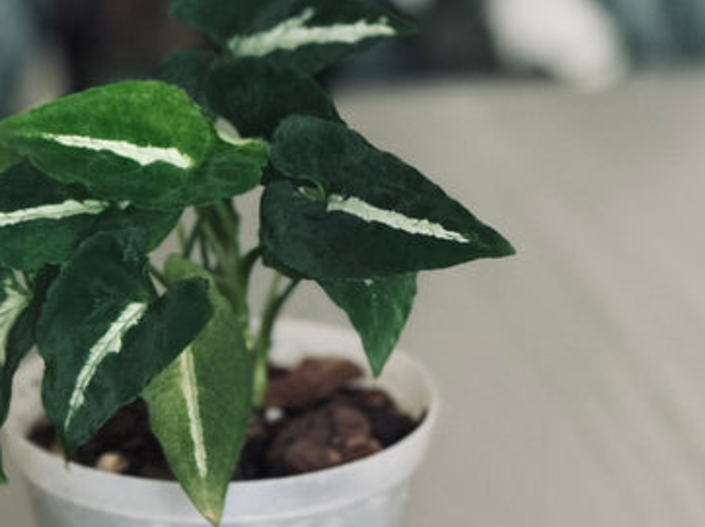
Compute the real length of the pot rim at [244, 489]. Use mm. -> 75 millimeters
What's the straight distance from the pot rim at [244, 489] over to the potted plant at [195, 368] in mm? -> 26 millimeters
